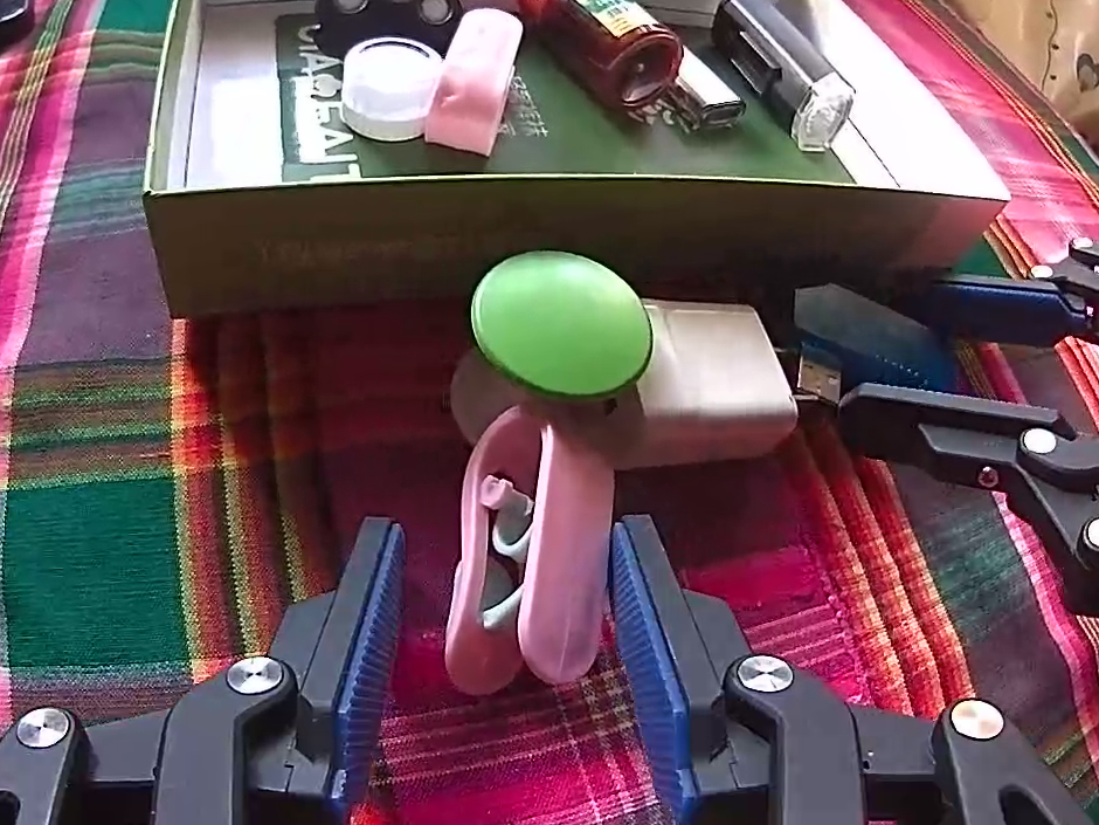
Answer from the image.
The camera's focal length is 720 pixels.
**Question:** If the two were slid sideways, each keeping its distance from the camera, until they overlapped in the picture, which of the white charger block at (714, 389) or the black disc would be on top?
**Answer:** the white charger block

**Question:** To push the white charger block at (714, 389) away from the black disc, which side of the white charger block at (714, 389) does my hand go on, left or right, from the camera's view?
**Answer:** left

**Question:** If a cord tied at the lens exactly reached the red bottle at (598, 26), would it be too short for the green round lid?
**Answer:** no

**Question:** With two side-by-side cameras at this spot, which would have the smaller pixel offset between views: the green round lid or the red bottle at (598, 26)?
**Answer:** the red bottle

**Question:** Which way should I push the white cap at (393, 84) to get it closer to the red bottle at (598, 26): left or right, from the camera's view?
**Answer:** right

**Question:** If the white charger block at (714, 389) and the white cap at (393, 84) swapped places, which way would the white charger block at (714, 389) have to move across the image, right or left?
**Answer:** left

